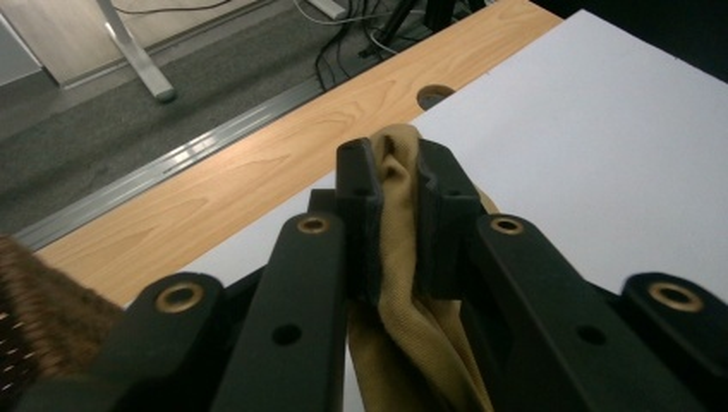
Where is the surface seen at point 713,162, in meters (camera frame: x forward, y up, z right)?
(0.353, 0.042, 0.333)

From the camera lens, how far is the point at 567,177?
335 mm

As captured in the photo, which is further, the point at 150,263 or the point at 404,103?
the point at 404,103

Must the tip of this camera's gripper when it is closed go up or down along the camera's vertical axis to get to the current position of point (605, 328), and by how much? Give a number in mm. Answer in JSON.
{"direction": "down", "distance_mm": 21}

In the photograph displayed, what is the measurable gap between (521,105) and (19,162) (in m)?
1.406

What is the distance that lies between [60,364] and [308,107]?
31.2cm

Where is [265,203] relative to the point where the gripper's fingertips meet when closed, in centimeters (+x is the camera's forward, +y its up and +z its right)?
(22.6, -0.2, -9.3)

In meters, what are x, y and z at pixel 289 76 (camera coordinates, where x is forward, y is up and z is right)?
(1.345, 0.470, -0.271)

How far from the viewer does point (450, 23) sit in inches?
58.04

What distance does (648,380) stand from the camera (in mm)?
43

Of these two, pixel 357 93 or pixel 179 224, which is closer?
pixel 179 224

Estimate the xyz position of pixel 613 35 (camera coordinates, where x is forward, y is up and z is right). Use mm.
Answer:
(454, 210, 307)

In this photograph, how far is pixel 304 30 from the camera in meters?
1.503

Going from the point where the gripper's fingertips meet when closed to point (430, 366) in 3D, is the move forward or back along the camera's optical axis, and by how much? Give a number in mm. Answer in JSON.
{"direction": "back", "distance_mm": 33}

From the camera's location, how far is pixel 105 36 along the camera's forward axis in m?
1.437

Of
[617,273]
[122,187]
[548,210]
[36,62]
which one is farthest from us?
[36,62]

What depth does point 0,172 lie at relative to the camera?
109.3 cm

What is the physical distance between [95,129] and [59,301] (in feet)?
4.300

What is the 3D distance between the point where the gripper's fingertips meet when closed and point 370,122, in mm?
292

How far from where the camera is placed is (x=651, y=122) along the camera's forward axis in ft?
1.236

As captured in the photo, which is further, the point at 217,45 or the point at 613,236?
the point at 217,45

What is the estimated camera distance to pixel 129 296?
28.7cm

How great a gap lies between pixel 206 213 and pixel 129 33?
1.447 m

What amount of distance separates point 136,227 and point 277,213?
0.416 feet

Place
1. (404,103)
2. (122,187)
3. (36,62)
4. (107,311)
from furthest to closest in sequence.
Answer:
(36,62), (122,187), (404,103), (107,311)

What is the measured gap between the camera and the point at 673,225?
312mm

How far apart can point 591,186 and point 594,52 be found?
0.204 metres
